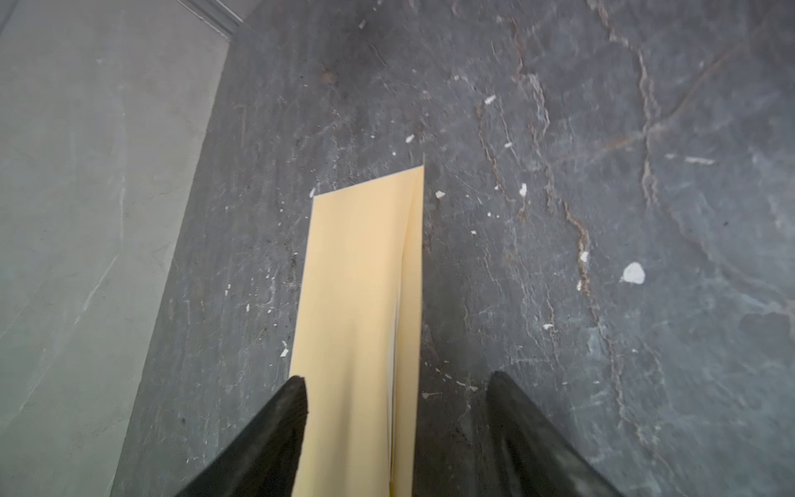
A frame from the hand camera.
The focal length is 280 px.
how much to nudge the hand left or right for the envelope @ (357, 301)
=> left by 0.024 meters
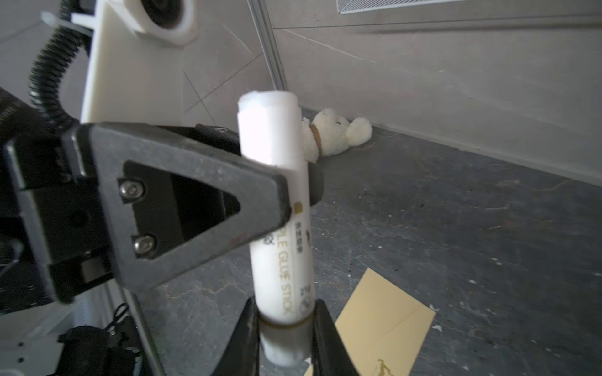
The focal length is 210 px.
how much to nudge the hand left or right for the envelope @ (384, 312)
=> right by 0.159 meters
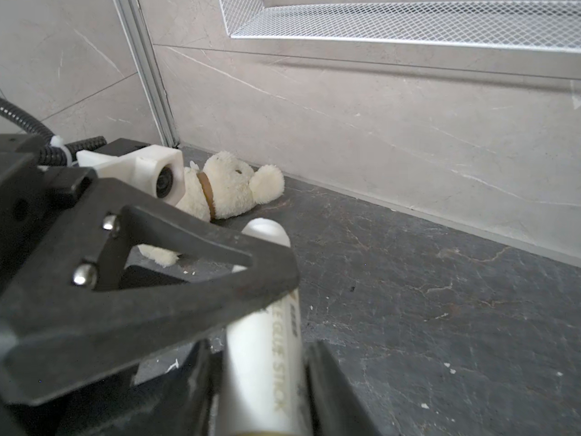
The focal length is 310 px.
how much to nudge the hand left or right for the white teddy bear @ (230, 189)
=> left by 0.046 meters
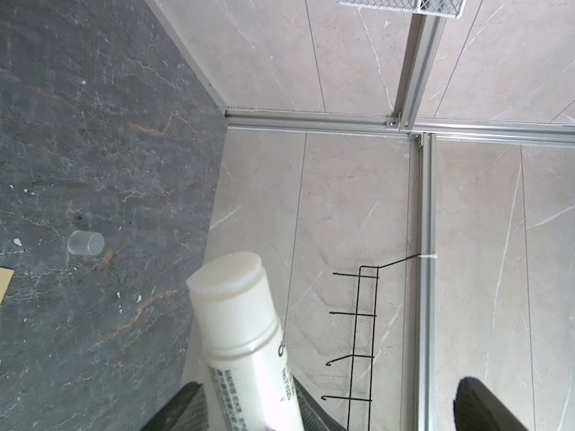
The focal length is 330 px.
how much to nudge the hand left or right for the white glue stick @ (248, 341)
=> left by 0.024 meters
